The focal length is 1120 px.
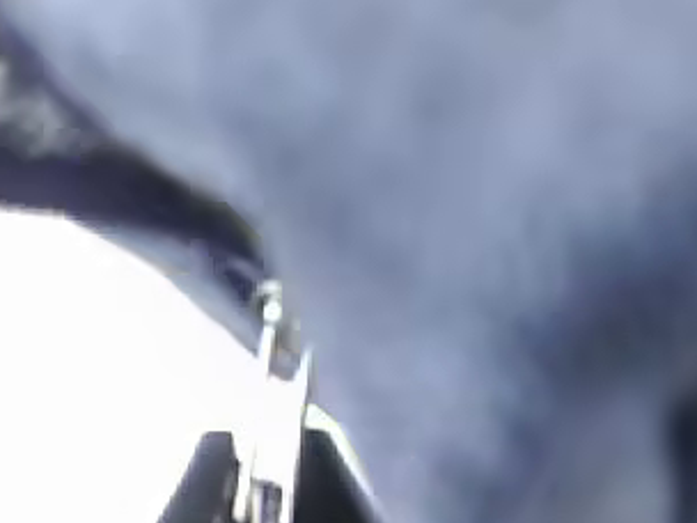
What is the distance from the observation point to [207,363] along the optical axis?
258 mm

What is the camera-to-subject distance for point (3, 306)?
0.304m

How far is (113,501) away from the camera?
262mm

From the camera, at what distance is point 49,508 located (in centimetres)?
27.4

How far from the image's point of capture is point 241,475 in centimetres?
10.3
